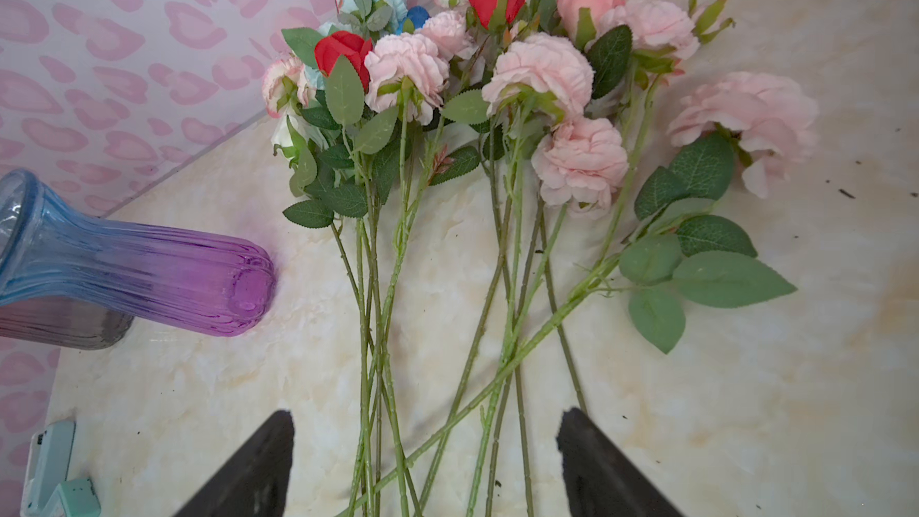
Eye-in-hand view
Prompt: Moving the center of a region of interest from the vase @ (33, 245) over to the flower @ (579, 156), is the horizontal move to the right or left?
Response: right

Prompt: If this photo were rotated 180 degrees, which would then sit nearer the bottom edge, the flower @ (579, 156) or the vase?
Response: the flower

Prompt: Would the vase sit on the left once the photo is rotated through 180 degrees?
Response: no

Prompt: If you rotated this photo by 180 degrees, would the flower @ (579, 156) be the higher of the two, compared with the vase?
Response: no

